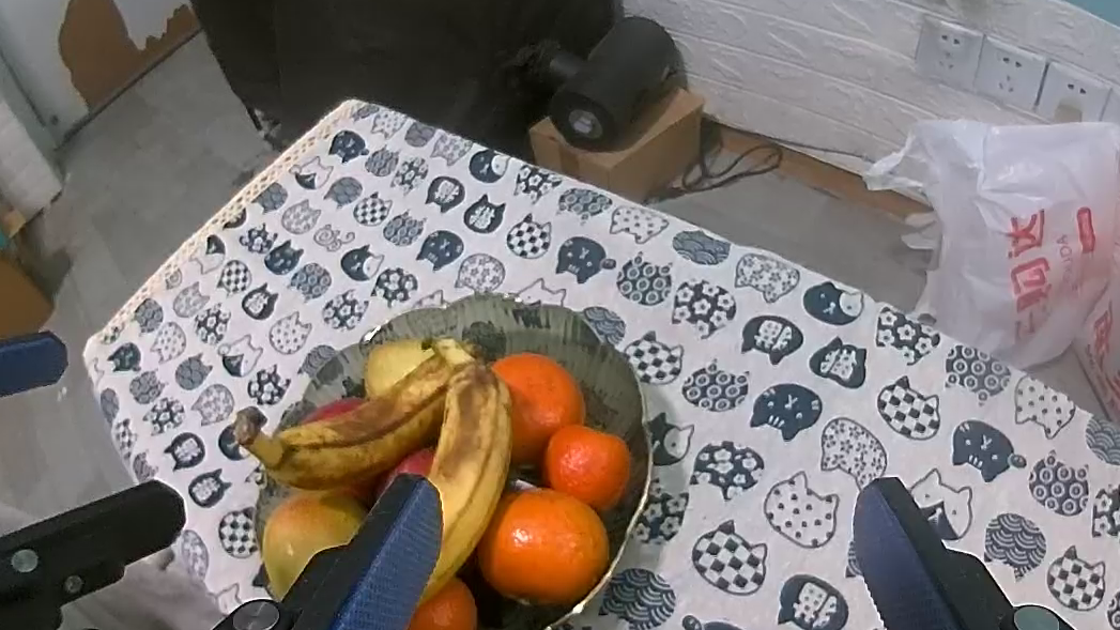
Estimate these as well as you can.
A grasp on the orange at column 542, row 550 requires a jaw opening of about 6 cm.
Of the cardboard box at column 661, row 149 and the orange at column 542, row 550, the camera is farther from the cardboard box.
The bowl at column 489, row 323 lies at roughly 43 cm from the camera.
